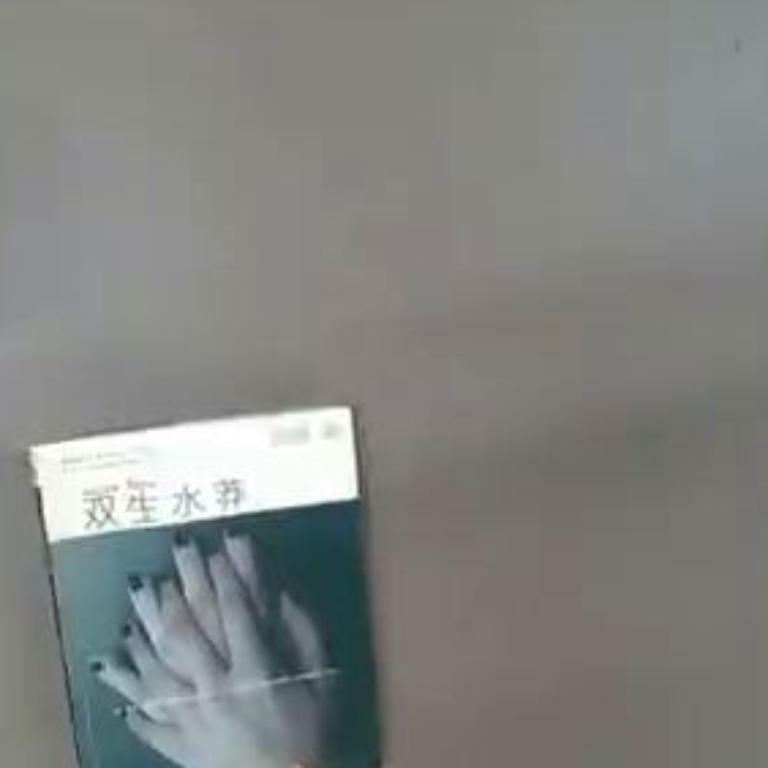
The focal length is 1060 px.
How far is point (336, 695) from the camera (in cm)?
58.3
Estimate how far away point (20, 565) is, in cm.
57.3
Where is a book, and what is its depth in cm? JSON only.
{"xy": [208, 573], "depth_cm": 55.7}
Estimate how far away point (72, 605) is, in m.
0.54
